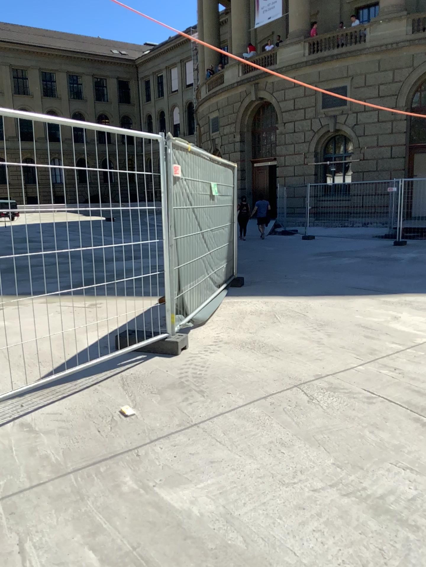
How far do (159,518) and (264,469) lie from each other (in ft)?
2.09

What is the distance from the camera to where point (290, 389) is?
3.52m

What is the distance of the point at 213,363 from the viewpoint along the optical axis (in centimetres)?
412

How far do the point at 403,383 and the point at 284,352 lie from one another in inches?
43.6

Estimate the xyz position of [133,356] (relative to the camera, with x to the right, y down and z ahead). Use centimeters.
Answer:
(-73, 67, 425)

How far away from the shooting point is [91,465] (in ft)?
8.49

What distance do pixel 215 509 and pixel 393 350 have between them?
9.14ft

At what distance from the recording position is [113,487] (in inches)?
94.1

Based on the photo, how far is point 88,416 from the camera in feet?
10.3

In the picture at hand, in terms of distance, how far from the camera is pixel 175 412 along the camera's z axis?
321 cm

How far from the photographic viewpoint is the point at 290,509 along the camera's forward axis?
2197mm

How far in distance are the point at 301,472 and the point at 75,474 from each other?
1.20 m

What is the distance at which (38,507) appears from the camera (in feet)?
7.38

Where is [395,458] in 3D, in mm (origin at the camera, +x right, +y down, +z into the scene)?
(993, 970, 2584)

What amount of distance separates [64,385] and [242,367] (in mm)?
1444

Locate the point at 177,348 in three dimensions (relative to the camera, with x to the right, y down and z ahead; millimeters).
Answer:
(-347, 629, 4492)

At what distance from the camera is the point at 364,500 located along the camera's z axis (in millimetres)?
2246
